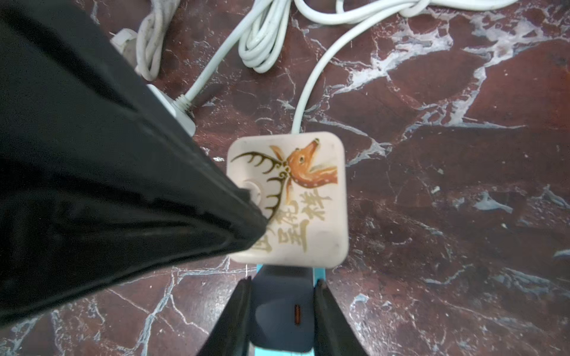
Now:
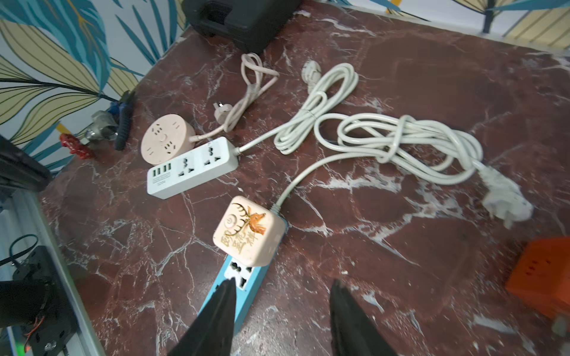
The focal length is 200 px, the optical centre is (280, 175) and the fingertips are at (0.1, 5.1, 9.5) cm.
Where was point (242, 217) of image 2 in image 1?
[270, 174]
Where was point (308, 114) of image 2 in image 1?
out of view
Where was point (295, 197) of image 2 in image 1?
[311, 127]
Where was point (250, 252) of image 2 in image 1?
[329, 231]
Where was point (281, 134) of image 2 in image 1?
[247, 37]
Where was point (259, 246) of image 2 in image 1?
[343, 208]
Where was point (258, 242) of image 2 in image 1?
[335, 203]
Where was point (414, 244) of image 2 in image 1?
[505, 102]
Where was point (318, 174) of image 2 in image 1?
[330, 77]
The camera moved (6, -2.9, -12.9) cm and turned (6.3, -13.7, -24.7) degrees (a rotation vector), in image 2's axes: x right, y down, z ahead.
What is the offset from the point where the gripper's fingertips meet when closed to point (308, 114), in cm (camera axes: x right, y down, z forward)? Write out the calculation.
In image 1: out of view, so can't triangulate
Depth by eye ≈ 31.4 cm
Right of the camera ≈ 4.5 cm
Down from the camera ≈ -8.9 cm
Offset = (right, down, depth) - fingertips = (4.5, -8.9, 31.4) - (0.1, 5.1, 9.5) = (4.4, -14.0, 21.9) cm
Between the fingers? no
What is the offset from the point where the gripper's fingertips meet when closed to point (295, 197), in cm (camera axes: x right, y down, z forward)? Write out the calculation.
In image 1: (311, 127)
Lens distortion: small
With the camera's turn undone = (311, 127) rotated by (-6.3, 13.7, 24.7) degrees = (375, 175)
Parallax in x = 375 - 295 = 80 px
Pixels from centre = 375 - 280 = 95 px
Depth = (focal length * move right - pixels from centre * move ahead) / parallax = (200 * 6 - 95 * (-12.9)) / 80 = (1200 - (-1225.5)) / 80 = 2425.5 / 80 = 30.3 cm
Right of the camera ≈ 2.4 cm
Down from the camera ≈ 3.1 cm
Offset = (right, down, depth) - fingertips = (2.4, 3.1, 30.3) - (0.1, 5.1, 9.5) = (2.3, -2.0, 20.8) cm
Between the fingers? no
